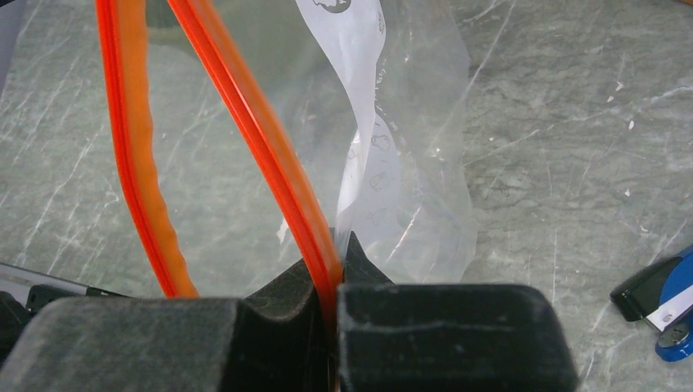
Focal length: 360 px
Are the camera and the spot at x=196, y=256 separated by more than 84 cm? No
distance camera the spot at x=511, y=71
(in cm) About 37.3 cm
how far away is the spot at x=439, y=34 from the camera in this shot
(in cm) About 39.2 cm
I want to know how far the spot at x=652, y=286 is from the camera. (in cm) About 29.8 cm
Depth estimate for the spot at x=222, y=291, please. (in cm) About 41.6 cm
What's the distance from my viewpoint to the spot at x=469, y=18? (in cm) About 39.1 cm
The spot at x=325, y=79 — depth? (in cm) About 42.0 cm
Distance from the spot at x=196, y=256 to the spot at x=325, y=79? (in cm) About 26.4 cm
